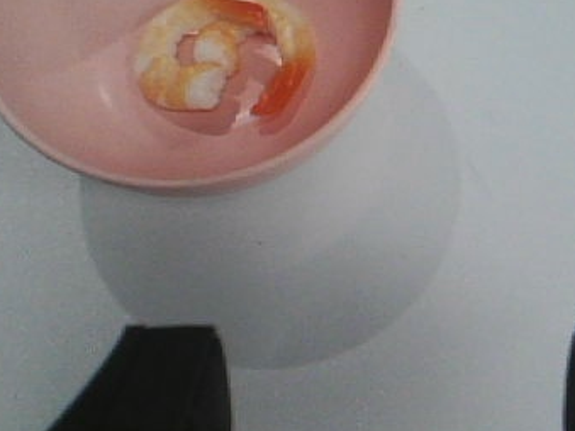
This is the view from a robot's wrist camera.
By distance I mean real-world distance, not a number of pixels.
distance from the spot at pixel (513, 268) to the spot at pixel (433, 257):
1.1 in
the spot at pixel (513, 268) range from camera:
11.5 in
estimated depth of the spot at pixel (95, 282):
12.0 in
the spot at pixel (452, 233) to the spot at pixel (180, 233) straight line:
3.8 in
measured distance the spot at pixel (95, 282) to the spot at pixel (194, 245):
1.4 in
